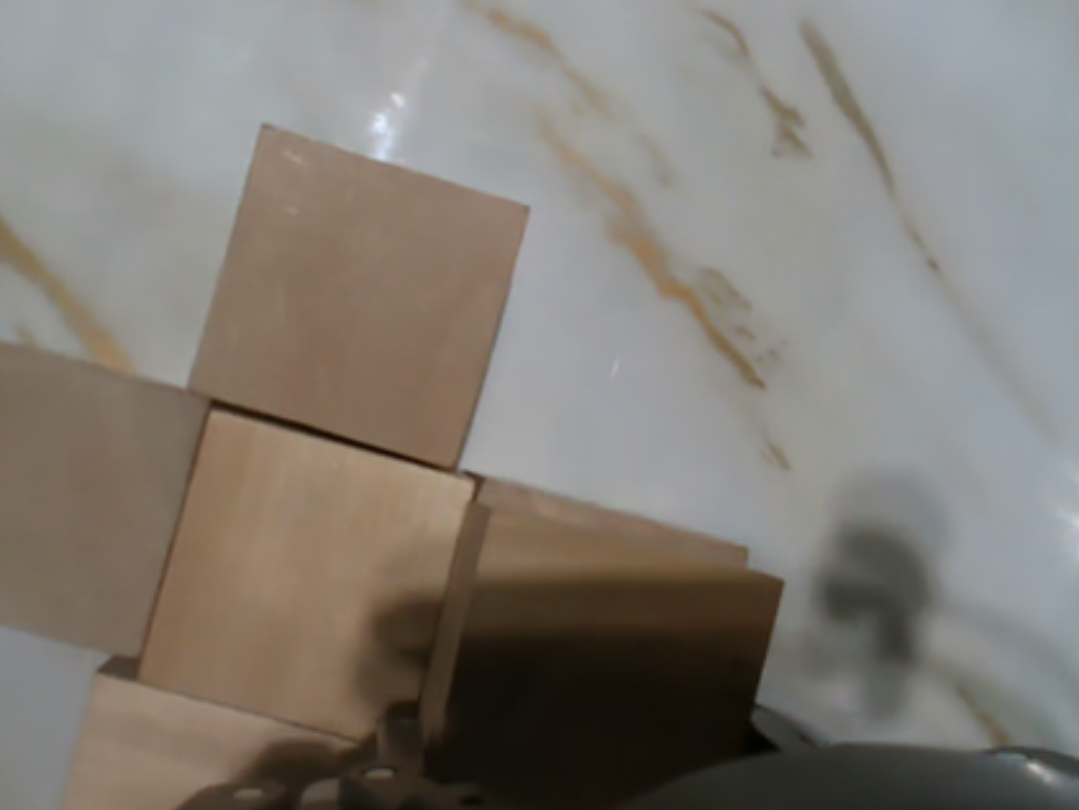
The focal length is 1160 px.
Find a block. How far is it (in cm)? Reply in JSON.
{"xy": [370, 257], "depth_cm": 23.9}
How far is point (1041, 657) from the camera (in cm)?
30.3
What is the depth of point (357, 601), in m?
0.244
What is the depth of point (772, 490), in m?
0.302
